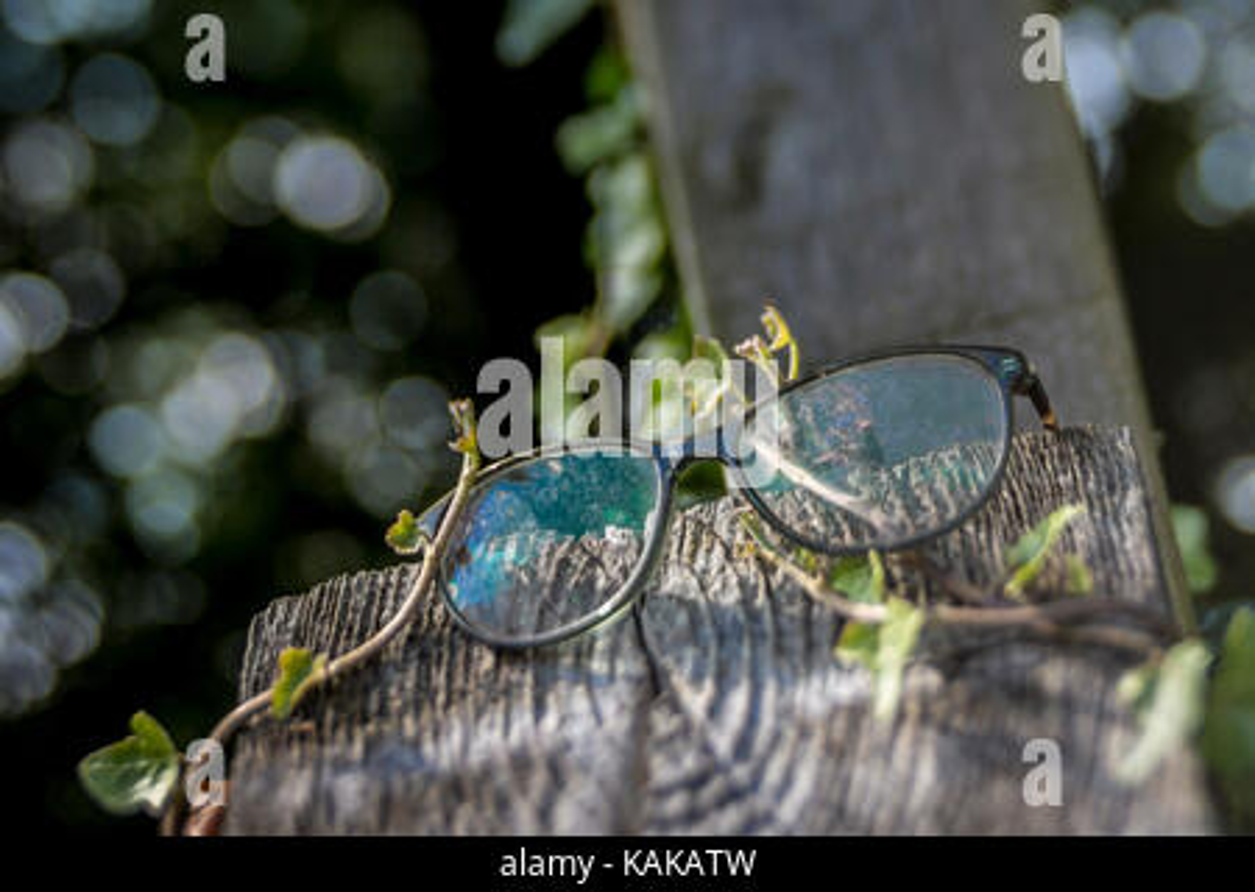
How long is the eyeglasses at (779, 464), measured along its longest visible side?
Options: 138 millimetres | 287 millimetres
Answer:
138 millimetres
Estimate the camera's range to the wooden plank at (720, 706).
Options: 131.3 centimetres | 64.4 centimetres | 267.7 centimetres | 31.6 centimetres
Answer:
31.6 centimetres
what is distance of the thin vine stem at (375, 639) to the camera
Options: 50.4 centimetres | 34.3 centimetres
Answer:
34.3 centimetres
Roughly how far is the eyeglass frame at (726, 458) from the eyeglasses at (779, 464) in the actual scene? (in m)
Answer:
0.012 metres
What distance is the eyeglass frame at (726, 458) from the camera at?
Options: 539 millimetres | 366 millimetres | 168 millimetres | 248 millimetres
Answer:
366 millimetres
